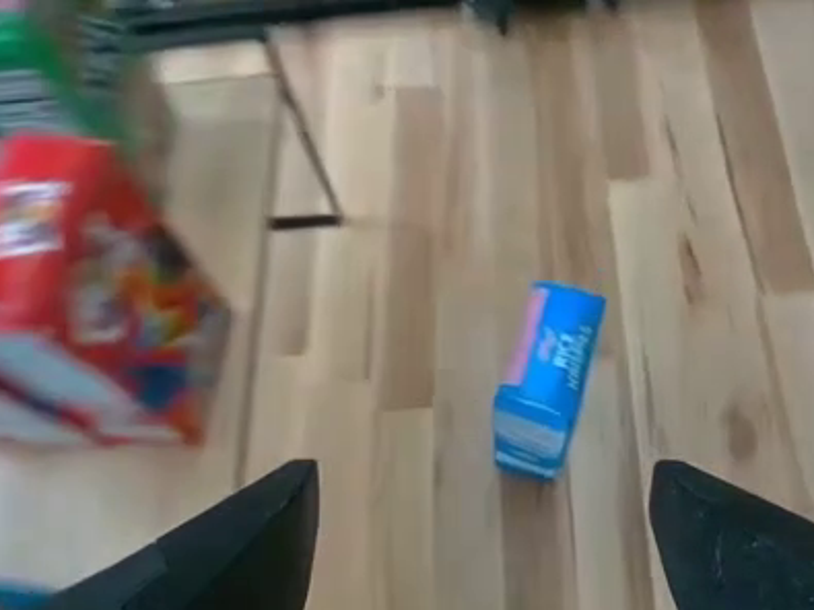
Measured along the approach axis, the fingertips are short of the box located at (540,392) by 0.199 metres.
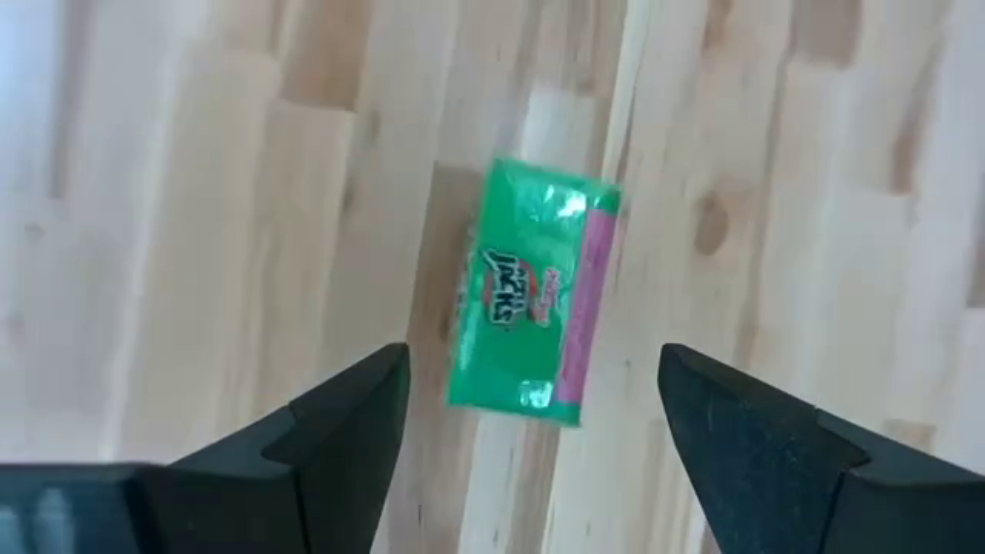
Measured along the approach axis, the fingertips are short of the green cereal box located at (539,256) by 0.036 metres.
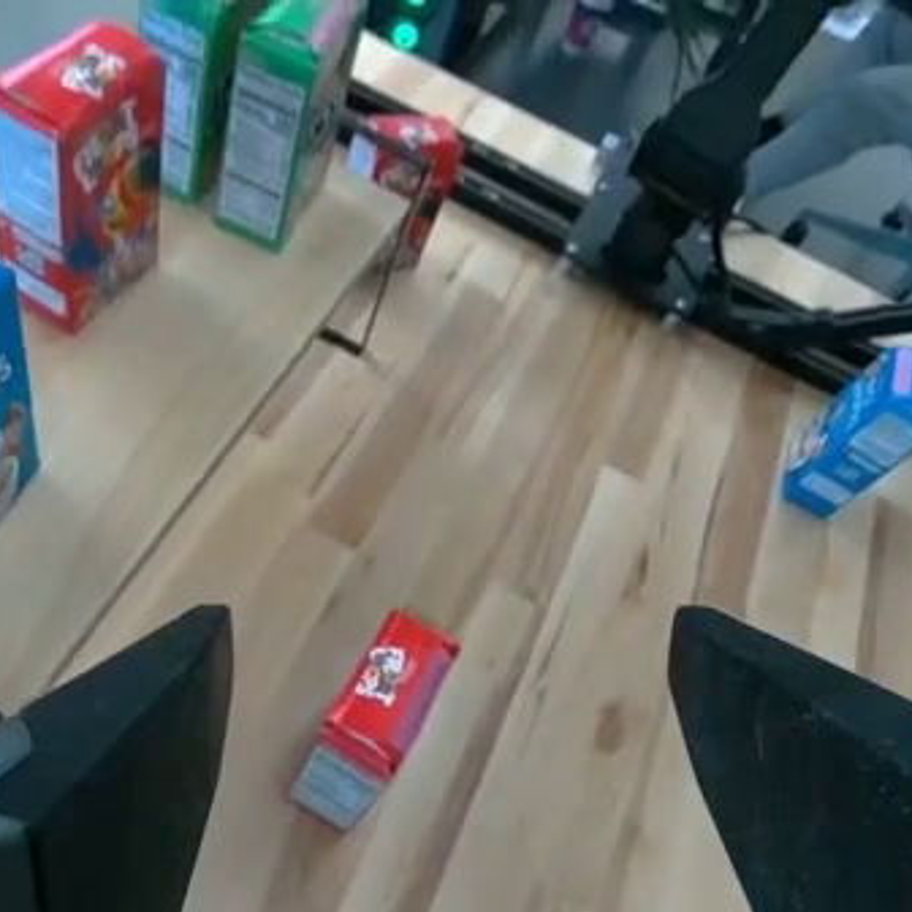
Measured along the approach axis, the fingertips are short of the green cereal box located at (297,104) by 0.370 metres.
